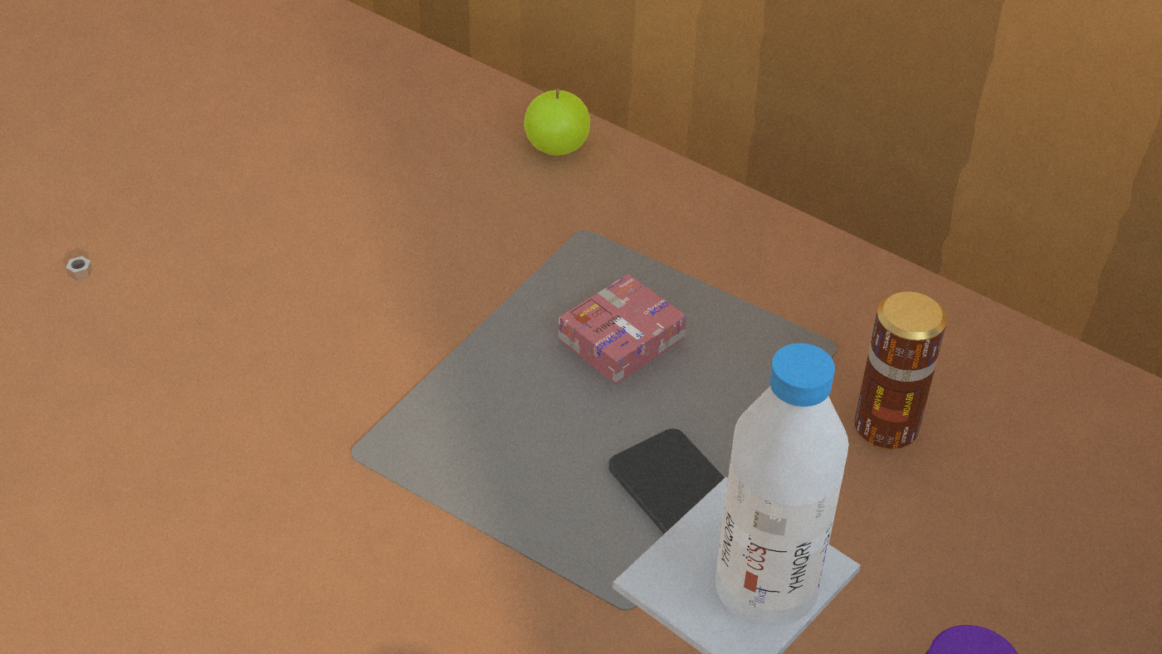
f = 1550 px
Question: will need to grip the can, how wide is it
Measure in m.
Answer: ~0.05 metres

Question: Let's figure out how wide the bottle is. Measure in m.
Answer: ~0.06 metres

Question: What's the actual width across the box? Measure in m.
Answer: ~0.09 metres

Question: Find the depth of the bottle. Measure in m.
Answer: ~0.77 metres

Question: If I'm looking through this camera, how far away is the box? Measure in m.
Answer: ~1.32 metres

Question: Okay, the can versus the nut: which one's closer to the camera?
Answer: the can

